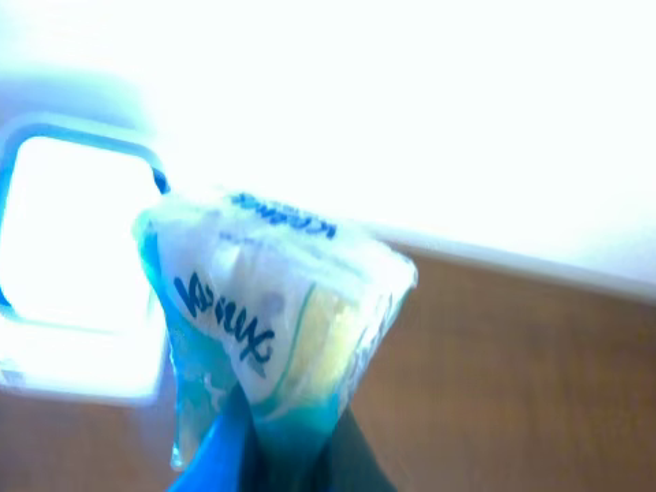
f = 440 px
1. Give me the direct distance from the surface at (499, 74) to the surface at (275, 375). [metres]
approx. 0.212 metres
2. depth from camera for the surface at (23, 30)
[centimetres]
approx. 20.2 centimetres
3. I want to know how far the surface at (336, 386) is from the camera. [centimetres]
approx. 7.5 centimetres
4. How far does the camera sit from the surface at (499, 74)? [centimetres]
approx. 23.1 centimetres
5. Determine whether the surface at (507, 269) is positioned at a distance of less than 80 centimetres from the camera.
yes
